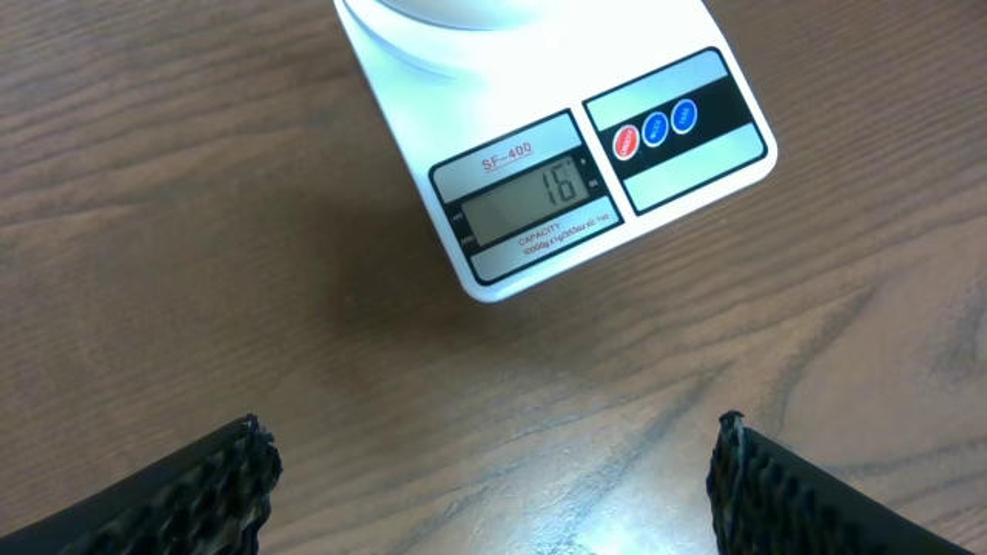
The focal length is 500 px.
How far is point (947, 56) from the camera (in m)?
0.243
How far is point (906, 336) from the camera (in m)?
0.217
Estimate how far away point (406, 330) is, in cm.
21.8
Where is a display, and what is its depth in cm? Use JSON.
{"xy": [535, 195], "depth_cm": 21.2}
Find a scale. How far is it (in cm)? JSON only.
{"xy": [574, 116], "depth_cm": 21.6}
